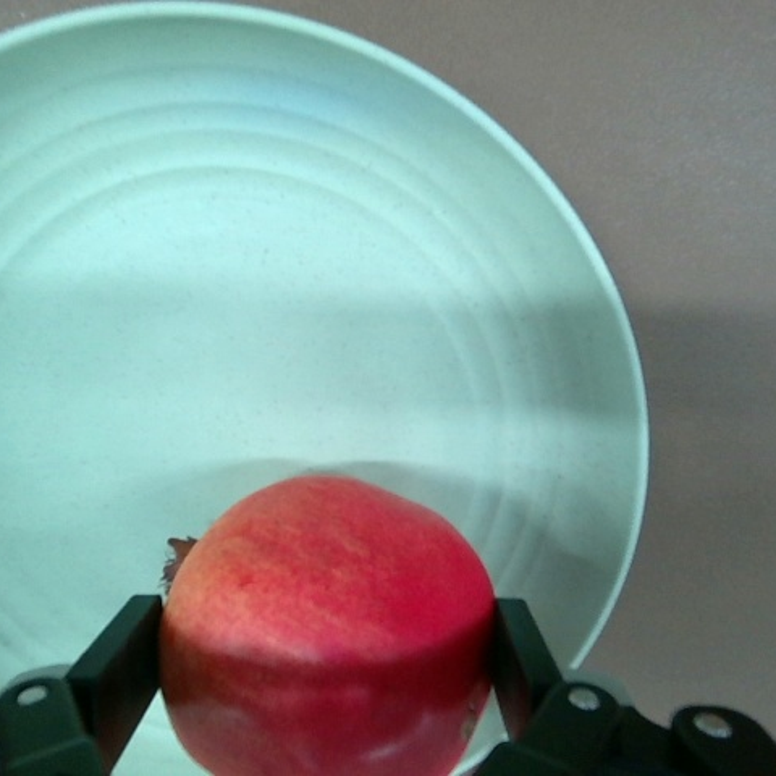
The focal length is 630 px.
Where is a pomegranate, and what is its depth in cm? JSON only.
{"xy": [325, 637], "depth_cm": 12.4}
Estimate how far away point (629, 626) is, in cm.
20.3
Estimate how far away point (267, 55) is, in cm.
14.3
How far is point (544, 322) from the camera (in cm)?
16.3
